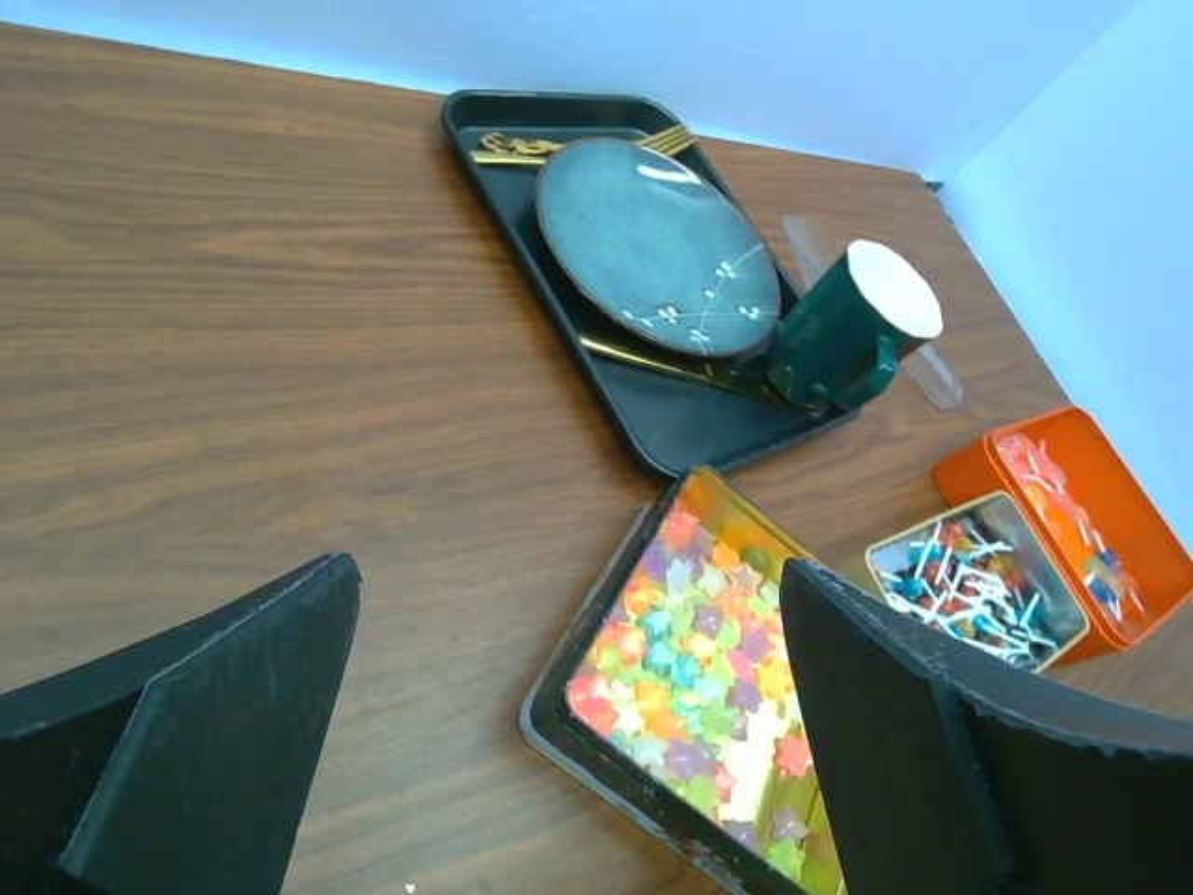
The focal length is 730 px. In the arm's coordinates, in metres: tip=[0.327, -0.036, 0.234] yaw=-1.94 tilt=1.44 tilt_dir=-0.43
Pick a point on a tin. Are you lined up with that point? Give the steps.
Tin: pixel (703, 675)
Where the gripper would land if lowered vertically: (376, 762)
Offset right in the image ≈ 0.168 m
Offset up in the image ≈ 0.056 m
Image right, in the arm's axes = (cos(yaw), sin(yaw)) = (cos(-1.94), sin(-1.94)) = (-0.361, -0.933)
Image up, in the arm's axes = (-sin(yaw), cos(yaw)) = (0.933, -0.361)
Move = offset right × image right + offset up × image up = 0.168 × (-0.361, -0.933) + 0.056 × (0.933, -0.361) = (-0.008, -0.177) m
Target = tip + move = (0.327, -0.036) + (-0.008, -0.177) = (0.319, -0.213) m
Distance to move = √((-0.008)² + (-0.177)²) = 0.177 m
Lined up (within 0.02 m)? 0.177 ≥ 0.02, so no
